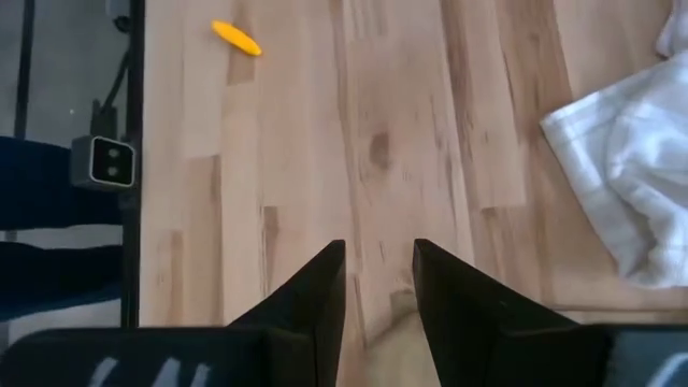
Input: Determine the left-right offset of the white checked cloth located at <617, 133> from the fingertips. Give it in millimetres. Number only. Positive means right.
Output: 176
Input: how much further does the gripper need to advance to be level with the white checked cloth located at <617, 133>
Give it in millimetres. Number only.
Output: 145
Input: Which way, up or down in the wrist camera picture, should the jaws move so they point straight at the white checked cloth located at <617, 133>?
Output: up
